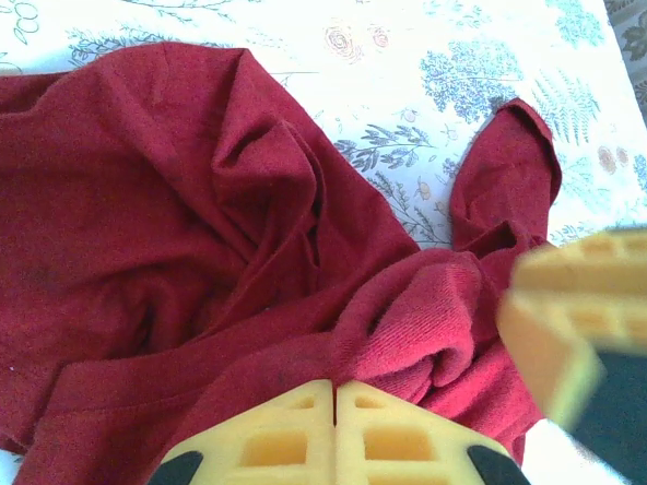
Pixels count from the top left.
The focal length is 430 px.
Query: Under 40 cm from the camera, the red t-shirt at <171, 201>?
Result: Yes.
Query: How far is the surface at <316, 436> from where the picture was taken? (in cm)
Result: 7 cm.
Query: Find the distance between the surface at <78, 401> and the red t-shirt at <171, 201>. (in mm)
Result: 99 mm.
